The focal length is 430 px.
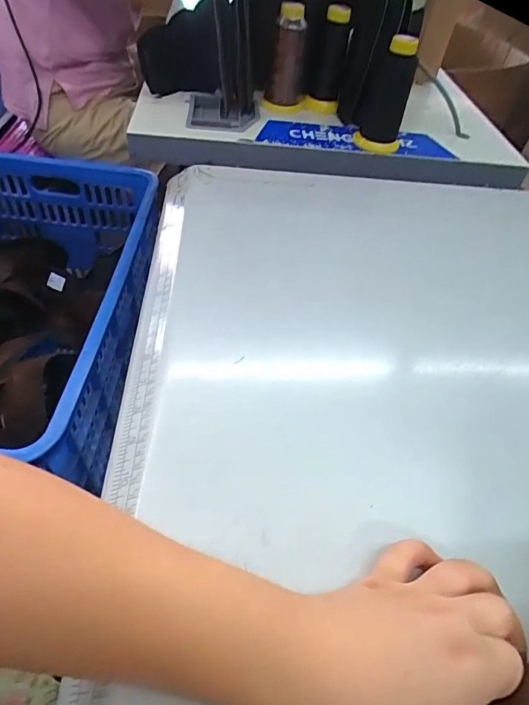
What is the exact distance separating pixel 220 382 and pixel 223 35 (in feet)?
3.25

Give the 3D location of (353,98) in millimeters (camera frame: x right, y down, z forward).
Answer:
(124, -352, 599)

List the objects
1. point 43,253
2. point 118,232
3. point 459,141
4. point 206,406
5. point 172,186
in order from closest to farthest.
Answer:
1. point 172,186
2. point 459,141
3. point 43,253
4. point 118,232
5. point 206,406

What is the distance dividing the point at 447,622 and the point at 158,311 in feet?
1.01

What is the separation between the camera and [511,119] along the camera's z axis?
147.3 cm

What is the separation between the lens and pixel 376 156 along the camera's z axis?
566mm

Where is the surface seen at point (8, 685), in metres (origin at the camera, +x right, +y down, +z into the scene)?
(-0.201, 0.261, 0.338)

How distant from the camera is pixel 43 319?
30.88 inches

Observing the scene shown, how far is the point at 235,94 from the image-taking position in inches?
24.42

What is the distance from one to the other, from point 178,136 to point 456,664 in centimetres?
56.8

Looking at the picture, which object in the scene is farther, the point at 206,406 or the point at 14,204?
the point at 206,406

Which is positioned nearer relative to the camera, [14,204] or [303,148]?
[303,148]

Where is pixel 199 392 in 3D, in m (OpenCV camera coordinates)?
(-0.209, 0.128, 1.382)

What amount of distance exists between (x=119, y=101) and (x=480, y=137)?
27.96 inches

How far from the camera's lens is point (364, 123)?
1.905ft

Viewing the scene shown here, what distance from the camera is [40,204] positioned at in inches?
32.23

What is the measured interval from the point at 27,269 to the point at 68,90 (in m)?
0.36

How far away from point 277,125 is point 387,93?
0.15 metres

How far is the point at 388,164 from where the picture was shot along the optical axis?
0.57 m

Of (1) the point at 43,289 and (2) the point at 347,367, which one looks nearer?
(1) the point at 43,289

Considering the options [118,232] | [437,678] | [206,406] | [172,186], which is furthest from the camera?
[206,406]

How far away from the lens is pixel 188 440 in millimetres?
1388

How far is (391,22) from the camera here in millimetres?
543
